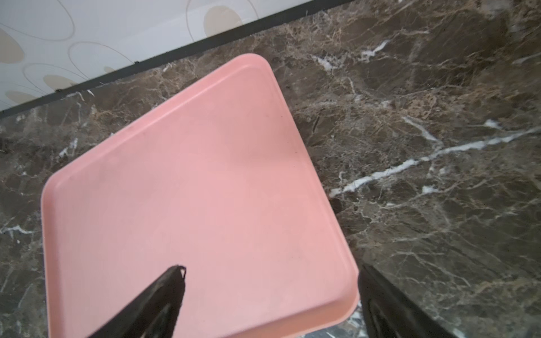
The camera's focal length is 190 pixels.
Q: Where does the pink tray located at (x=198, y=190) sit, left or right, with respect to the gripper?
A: Relative to the gripper, the pink tray located at (x=198, y=190) is on the left.
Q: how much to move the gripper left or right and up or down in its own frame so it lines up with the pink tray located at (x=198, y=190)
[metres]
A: Aligning the claw with the pink tray located at (x=198, y=190) in gripper coordinates takes 0.082m to the left and 0.036m down.
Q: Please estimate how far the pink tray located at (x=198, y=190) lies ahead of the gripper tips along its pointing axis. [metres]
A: The approach-axis offset between the TCP and the pink tray located at (x=198, y=190) is 0.125m.
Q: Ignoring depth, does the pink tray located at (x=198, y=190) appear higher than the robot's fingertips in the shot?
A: Yes.
